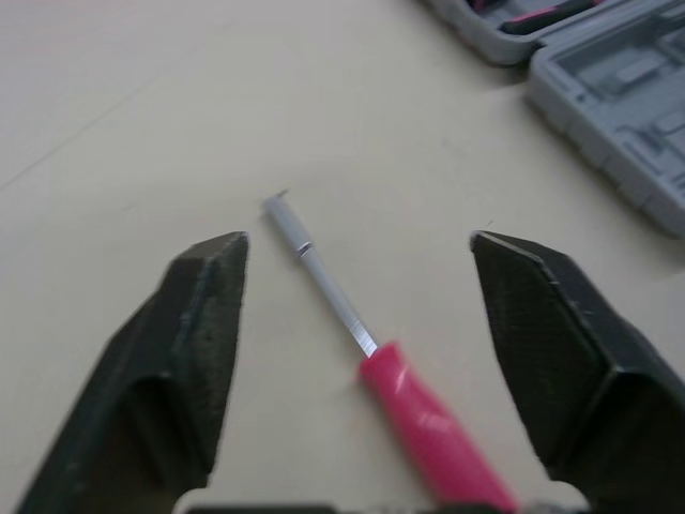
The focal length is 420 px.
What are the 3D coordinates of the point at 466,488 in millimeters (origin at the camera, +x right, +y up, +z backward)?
(41, -78, -141)

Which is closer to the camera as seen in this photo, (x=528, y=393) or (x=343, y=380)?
(x=528, y=393)

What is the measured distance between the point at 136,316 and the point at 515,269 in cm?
6.5

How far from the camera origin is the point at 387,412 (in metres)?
0.167

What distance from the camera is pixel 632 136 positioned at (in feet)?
0.668

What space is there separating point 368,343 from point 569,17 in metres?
0.216

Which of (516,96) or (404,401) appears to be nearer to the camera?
(404,401)

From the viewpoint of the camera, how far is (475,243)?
100 mm

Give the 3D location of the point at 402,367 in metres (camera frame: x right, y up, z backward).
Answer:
(0.023, -0.043, -0.163)

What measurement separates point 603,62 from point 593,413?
23.9cm

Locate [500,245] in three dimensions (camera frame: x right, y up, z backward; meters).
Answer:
(0.032, 0.002, -0.085)

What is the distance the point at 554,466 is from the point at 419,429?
87 mm

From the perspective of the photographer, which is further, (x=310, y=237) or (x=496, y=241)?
(x=310, y=237)

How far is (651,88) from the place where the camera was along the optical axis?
219mm

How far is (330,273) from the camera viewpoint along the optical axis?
194 mm

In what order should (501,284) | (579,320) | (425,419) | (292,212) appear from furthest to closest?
(292,212) → (425,419) → (501,284) → (579,320)

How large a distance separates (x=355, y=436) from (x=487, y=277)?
9.8 cm

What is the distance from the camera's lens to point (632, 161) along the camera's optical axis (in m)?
0.189

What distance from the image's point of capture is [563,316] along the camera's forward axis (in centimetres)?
6.3

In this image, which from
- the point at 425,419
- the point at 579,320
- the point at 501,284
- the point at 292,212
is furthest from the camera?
the point at 292,212

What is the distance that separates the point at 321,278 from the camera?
193 millimetres

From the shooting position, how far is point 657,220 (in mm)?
187

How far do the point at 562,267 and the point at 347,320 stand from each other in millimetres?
120
